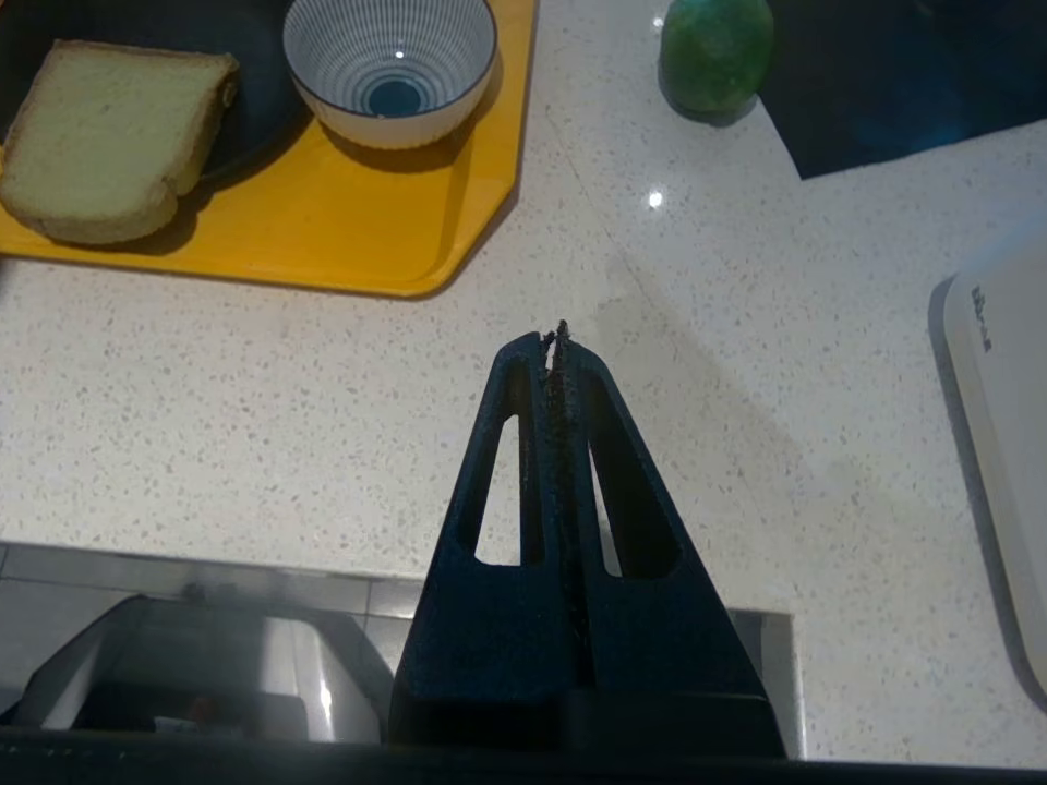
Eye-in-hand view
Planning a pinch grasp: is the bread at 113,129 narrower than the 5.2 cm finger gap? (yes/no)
No
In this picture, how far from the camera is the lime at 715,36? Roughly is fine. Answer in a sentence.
The lime at 715,36 lies at roughly 38 cm from the camera.
